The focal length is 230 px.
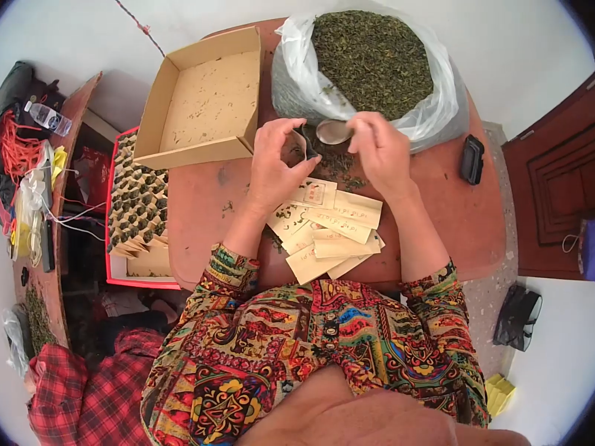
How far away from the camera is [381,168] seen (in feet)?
0.885

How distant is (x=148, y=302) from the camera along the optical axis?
1.044 metres

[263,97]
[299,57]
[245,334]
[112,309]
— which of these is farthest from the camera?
[112,309]

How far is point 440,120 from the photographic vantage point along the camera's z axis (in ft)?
0.984

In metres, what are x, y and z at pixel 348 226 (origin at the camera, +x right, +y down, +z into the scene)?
(0.085, 0.006, 0.373)

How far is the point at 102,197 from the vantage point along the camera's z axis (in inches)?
29.29

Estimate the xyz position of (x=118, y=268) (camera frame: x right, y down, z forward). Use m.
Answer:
(-0.679, 0.177, 0.664)

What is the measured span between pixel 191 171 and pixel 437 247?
495 mm

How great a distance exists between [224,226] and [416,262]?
0.353 meters

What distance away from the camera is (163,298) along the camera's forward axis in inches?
42.87

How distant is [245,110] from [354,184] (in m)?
0.279

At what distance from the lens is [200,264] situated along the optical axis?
44.0 cm

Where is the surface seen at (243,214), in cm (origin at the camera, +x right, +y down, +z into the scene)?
(-8.2, -1.3, 34.6)

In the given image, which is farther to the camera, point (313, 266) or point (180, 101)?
point (180, 101)

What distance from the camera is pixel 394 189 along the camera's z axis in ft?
0.938

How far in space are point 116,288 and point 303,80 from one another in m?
1.252

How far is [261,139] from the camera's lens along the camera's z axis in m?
0.313

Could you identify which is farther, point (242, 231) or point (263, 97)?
point (263, 97)

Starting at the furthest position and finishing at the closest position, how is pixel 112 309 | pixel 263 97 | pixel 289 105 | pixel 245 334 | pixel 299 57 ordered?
pixel 112 309, pixel 263 97, pixel 289 105, pixel 299 57, pixel 245 334

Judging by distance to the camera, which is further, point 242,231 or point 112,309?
point 112,309

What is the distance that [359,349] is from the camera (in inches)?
8.59

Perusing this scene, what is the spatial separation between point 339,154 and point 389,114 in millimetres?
133

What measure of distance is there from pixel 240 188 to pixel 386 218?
0.911ft
